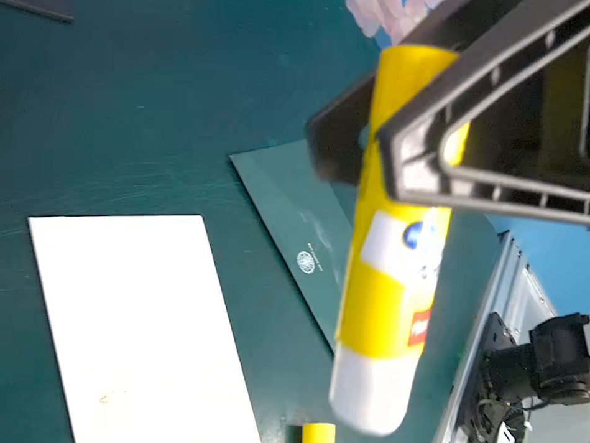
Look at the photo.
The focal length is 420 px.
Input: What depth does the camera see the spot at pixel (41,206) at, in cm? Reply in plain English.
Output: It's about 28.5 cm away.
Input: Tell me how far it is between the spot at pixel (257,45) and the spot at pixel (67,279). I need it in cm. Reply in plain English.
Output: I'd say 28.9 cm.
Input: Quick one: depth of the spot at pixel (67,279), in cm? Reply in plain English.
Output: Close to 27.6 cm.
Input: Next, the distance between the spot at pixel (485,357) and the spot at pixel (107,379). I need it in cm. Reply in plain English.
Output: I'd say 43.1 cm.
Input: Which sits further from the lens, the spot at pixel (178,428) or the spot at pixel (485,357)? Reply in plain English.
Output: It's the spot at pixel (485,357).
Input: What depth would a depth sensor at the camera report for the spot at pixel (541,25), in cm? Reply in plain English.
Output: I'd say 9.5 cm.
